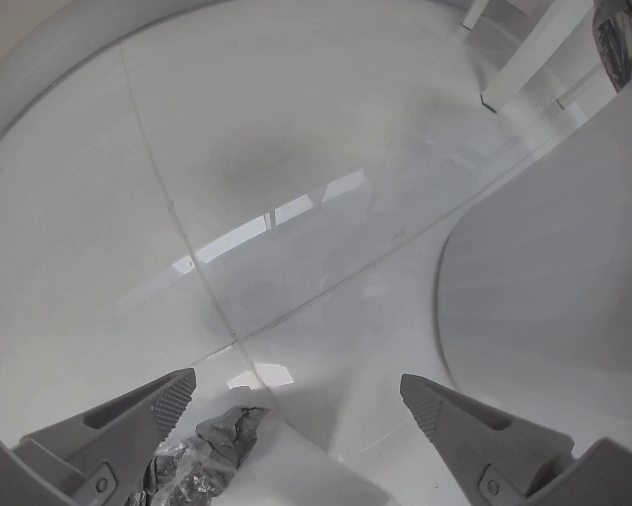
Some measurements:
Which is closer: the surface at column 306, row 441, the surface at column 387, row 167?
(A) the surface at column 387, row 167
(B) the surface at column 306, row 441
(B) the surface at column 306, row 441
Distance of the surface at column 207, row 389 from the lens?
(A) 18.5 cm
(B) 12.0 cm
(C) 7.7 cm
(B) 12.0 cm
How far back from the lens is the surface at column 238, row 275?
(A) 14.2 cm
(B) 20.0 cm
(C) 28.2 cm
(A) 14.2 cm
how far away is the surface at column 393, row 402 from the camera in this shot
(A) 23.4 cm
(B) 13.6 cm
(B) 13.6 cm
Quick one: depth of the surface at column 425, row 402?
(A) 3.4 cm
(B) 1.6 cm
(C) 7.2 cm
(C) 7.2 cm
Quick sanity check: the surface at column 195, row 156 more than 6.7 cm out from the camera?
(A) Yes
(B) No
(A) Yes
